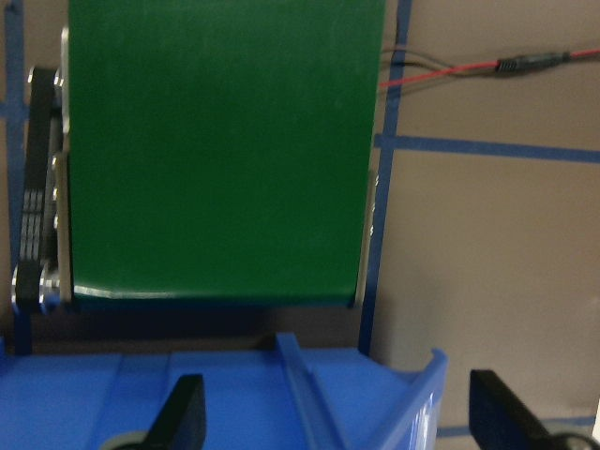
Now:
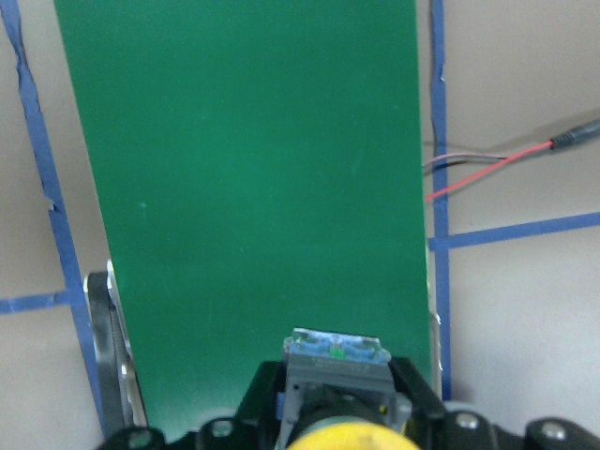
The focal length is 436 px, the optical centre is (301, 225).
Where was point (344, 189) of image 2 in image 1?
[311, 13]
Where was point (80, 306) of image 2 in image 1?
[16, 122]
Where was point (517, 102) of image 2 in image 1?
[473, 21]
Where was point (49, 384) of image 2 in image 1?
out of view
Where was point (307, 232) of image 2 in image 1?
[270, 47]
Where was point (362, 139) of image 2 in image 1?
out of view
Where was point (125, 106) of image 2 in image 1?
out of view
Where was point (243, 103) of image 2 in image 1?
out of view
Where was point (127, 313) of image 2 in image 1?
[74, 83]
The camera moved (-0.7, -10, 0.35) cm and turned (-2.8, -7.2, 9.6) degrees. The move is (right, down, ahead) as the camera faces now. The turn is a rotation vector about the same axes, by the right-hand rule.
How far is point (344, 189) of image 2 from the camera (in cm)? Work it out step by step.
Same point in image 1: (311, 13)
Lens distortion: small
Corrected for the turn = (311, 13) rotated by (2.8, 7.2, -9.6) degrees = (328, -19)
Parallax in y = -19 − 189 = -208 px
Pixels from centre = -19 − 225 = -244 px
Depth = (focal length × move down − pixels from centre × move ahead) / parallax = (436 × (-10) − (-244) × 0.35) / (-208) = (-4360 − (-85.4)) / (-208) = -4274.6 / (-208) = 20.6 cm
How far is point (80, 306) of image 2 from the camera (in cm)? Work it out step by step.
Same point in image 1: (16, 122)
Lens distortion: small
Corrected for the turn = (16, 122) rotated by (2.8, 7.2, -9.6) degrees = (72, 149)
Parallax in y = 149 − 306 = -157 px
Pixels from centre = 149 − 225 = -76 px
Depth = (focal length × move down − pixels from centre × move ahead) / parallax = (436 × (-10) − (-76) × 0.35) / (-157) = (-4360 − (-26.6)) / (-157) = -4333.4 / (-157) = 27.6 cm
